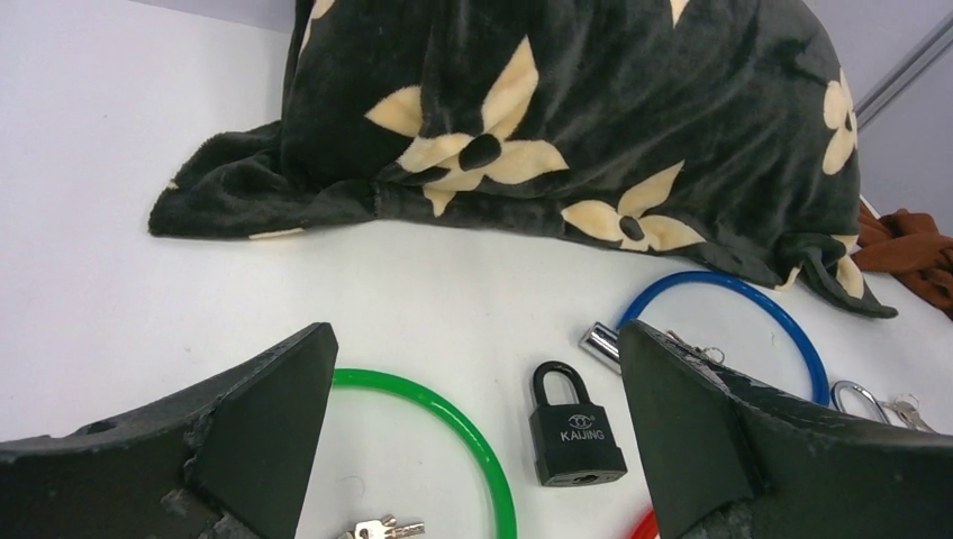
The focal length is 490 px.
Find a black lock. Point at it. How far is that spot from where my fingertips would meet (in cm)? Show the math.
Where the fingertips would meet: at (477, 332), depth ≈ 14.9 cm
Black lock: at (580, 459), depth ≈ 30.5 cm
Ahead = object depth − fingertip depth = 30.5 − 14.9 = 15.6 cm
Right of the fingertips ≈ 6.3 cm
Down from the fingertips ≈ 10.0 cm
Total distance = √(ahead² + right² + down²) = √(15.6² + 6.3² + 10.0²) = 19.6 cm
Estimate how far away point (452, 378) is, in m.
0.343
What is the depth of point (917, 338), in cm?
55.1
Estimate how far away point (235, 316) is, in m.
0.323
